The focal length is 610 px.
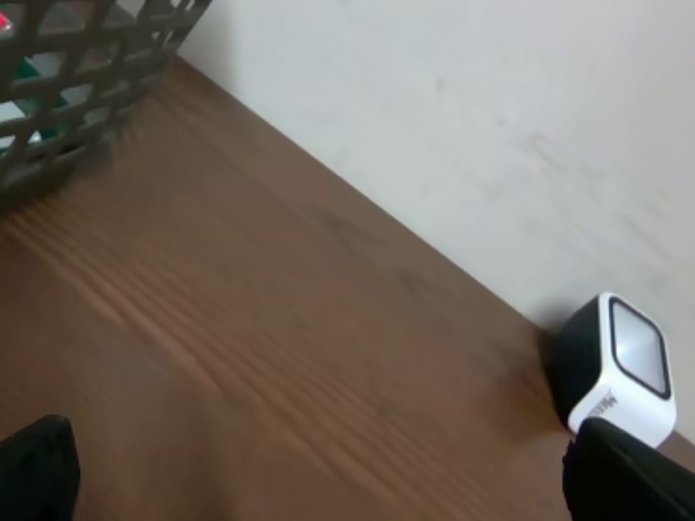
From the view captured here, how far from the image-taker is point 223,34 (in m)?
0.571

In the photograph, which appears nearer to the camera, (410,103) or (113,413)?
(113,413)

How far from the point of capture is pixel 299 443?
1.088 feet

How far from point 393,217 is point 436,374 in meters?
0.207

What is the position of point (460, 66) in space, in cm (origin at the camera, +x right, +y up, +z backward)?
(10.1, 17.5, -54.5)

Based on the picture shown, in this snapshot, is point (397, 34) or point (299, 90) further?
point (299, 90)

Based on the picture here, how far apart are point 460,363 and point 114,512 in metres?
0.316

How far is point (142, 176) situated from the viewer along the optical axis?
1.363 ft

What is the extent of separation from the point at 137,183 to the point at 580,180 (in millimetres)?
396

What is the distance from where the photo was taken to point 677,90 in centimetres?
52.4

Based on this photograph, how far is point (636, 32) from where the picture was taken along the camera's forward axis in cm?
51.0

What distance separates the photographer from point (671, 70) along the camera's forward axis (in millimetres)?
518

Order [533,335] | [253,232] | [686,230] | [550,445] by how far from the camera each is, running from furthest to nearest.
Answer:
[533,335], [686,230], [550,445], [253,232]

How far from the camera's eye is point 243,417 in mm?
321

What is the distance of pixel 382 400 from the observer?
0.401m

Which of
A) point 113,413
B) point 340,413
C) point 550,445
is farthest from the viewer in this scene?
point 550,445

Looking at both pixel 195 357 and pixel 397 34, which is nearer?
pixel 195 357

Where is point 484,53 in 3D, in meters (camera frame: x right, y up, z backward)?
(0.121, 0.184, -0.537)

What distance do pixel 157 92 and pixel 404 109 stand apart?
0.225m

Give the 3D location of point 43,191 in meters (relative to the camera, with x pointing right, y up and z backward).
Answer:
(-0.176, 0.040, -0.341)

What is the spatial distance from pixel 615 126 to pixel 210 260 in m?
0.380

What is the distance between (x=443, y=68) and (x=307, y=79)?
0.128 metres

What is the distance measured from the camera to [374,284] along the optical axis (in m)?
0.505
